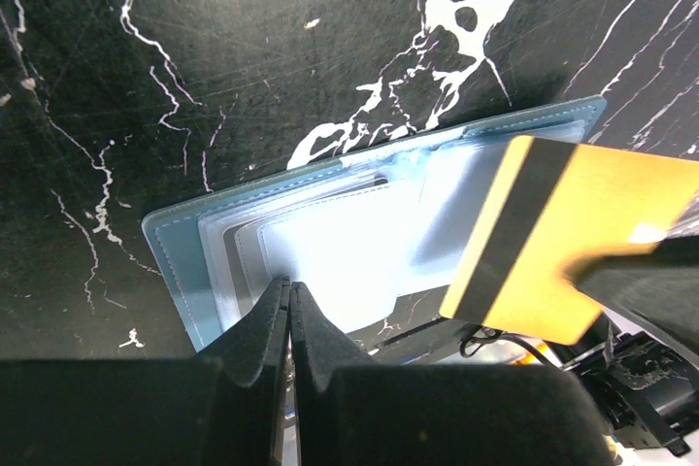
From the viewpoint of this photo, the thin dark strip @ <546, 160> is 5 in away.
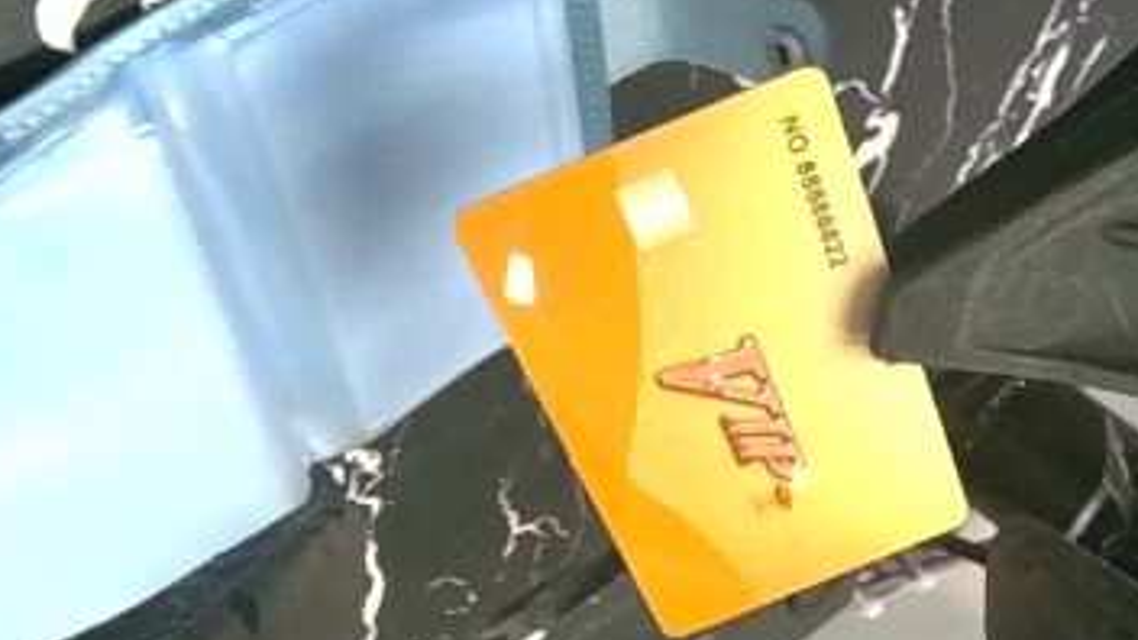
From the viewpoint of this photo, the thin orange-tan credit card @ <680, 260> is 8 in away.
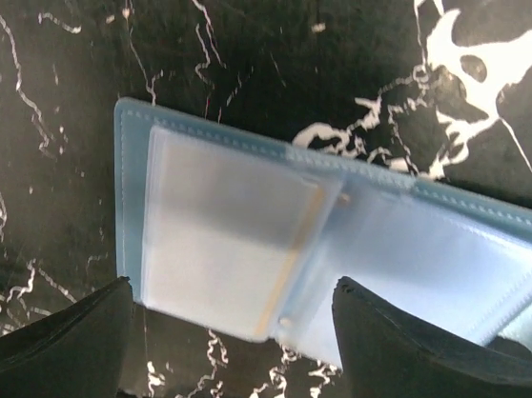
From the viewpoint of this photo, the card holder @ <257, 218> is 6 in away.
